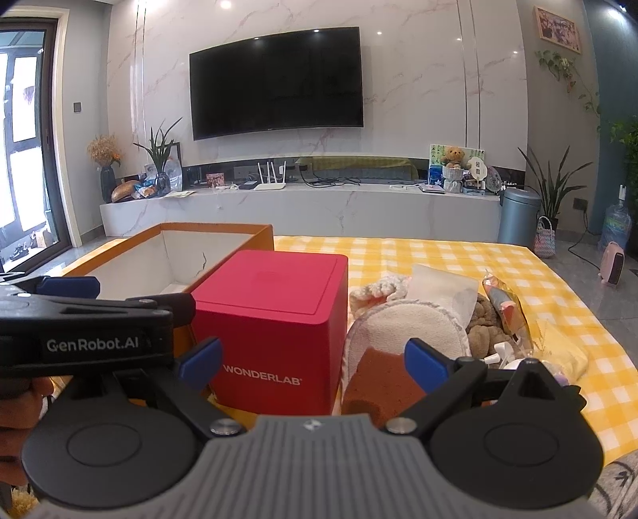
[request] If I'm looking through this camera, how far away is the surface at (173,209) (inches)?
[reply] 77.9 inches
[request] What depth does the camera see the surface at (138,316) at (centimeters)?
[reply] 9.7 centimeters
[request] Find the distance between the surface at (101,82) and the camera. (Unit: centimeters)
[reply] 185.1 centimeters
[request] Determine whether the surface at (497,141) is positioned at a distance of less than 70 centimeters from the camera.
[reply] no
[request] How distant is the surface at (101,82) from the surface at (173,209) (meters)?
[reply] 1.661 meters
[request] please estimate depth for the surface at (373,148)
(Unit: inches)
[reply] 71.3 inches
